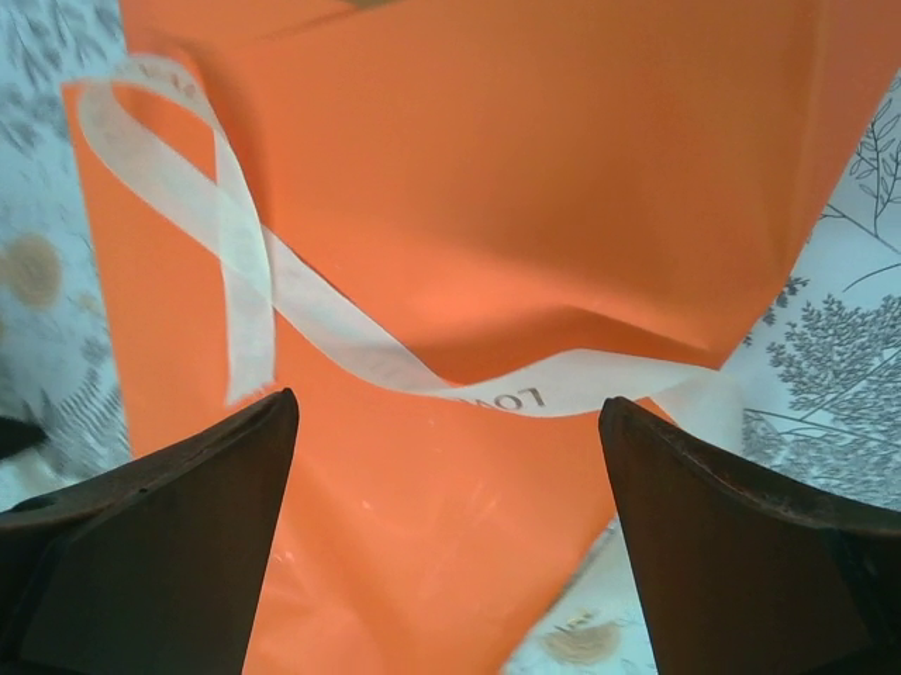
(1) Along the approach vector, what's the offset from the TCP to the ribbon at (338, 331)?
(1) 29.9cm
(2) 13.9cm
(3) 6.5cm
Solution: 3
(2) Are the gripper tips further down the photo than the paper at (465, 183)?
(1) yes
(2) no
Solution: 1
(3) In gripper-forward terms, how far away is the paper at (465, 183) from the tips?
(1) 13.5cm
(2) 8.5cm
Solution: 2
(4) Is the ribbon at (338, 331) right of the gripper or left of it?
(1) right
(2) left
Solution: 2
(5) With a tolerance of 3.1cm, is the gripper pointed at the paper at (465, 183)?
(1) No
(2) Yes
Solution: 2
